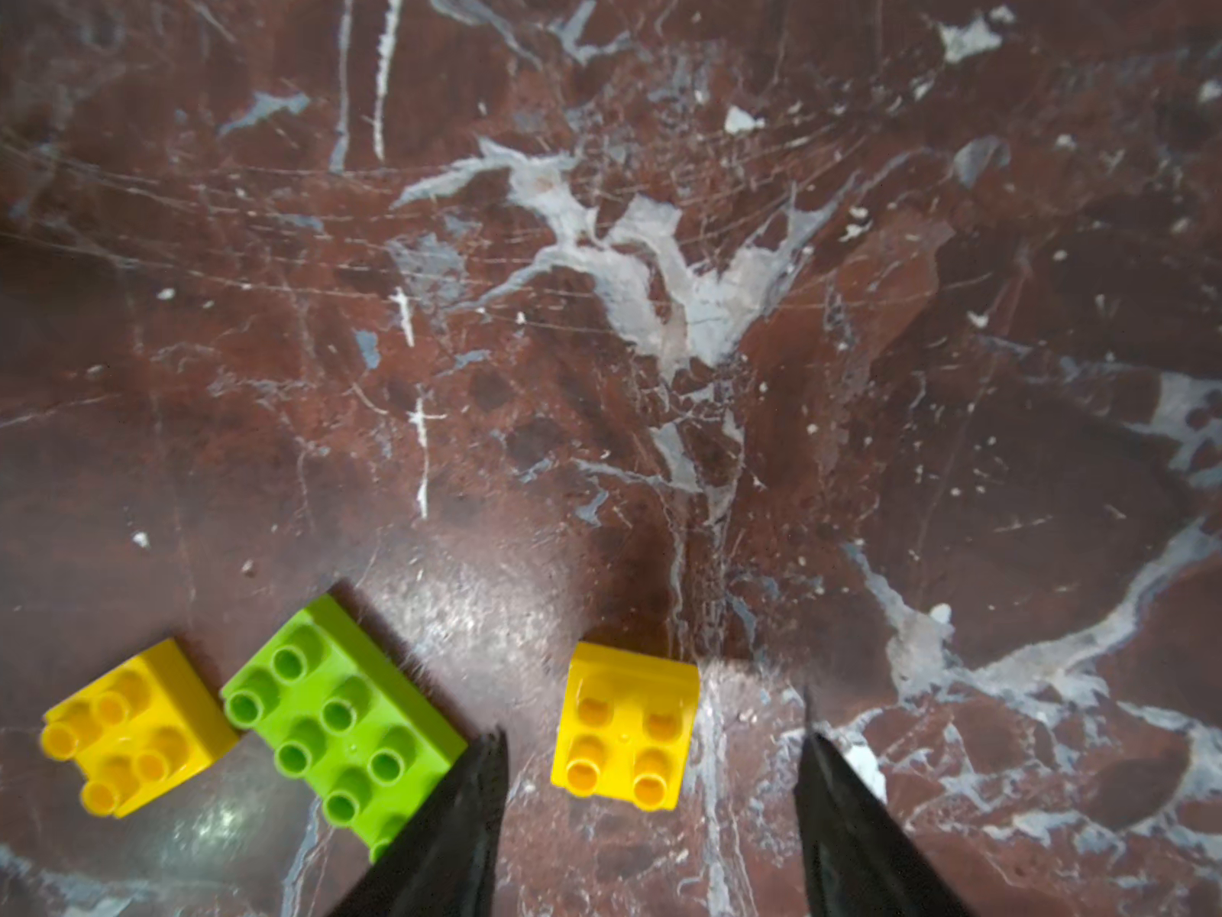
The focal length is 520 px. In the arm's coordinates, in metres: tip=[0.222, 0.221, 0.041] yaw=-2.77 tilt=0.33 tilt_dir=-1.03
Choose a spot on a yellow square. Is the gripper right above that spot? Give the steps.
Yellow square: at (629, 708)
Going straight down, the gripper lands at: (658, 666)
Error right in the picture: about -0.007 m
Error up in the picture: about -0.008 m
Picture right, in the arm's axes = (cos(yaw), sin(yaw)) = (cos(-2.77), sin(-2.77)) = (-0.932, -0.363)
Picture up, in the arm's axes = (-sin(yaw), cos(yaw)) = (0.363, -0.932)
Move = error right * picture right + error up * picture up = -0.007 * (-0.932, -0.363) + (-0.008) * (0.363, -0.932) = (0.004, 0.010) m
Goal = tip + move = (0.222, 0.221) + (0.004, 0.010) = (0.226, 0.231) m
Distance to move = sqrt(0.004^2 + 0.010^2) = 0.011 m
Lined up (within 0.02 m)? 0.011 < 0.02, so yes
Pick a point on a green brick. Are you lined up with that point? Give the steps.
Green brick: at (319, 692)
Going straight down, the gripper lands at: (658, 666)
Error right in the picture: about -0.084 m
Error up in the picture: about -0.008 m
Picture right, in the arm's axes = (cos(yaw), sin(yaw)) = (cos(-2.77), sin(-2.77)) = (-0.932, -0.363)
Picture up, in the arm's axes = (-sin(yaw), cos(yaw)) = (0.363, -0.932)
Move = error right * picture right + error up * picture up = -0.084 * (-0.932, -0.363) + (-0.008) * (0.363, -0.932) = (0.075, 0.038) m
Goal = tip + move = (0.222, 0.221) + (0.075, 0.038) = (0.297, 0.259) m
Distance to move = sqrt(0.075^2 + 0.038^2) = 0.084 m
Lined up (within 0.02 m)? 0.084 >= 0.02, so no
